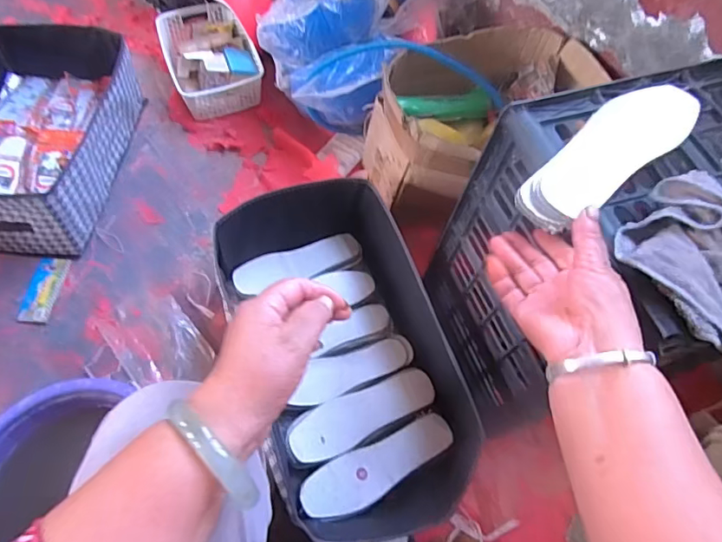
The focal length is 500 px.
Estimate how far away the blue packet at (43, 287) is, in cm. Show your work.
Edge pixels: (56, 258), (29, 323)
Physical span ≈ 12.7 cm
Span in the image = √((56 − 29)² + (323 − 258)²) = 70 px
Distance = focal length × physical span ÷ span in the image = 500 × 12.7 ÷ 70 = 90.7 cm
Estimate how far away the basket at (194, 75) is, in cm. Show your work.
Edge pixels: (195, 5), (231, 114)
Physical span ≈ 27.5 cm
Span in the image = √((231 − 195)² + (114 − 5)²) = 115 px
Distance = focal length × physical span ÷ span in the image = 500 × 27.5 ÷ 115 = 119.6 cm
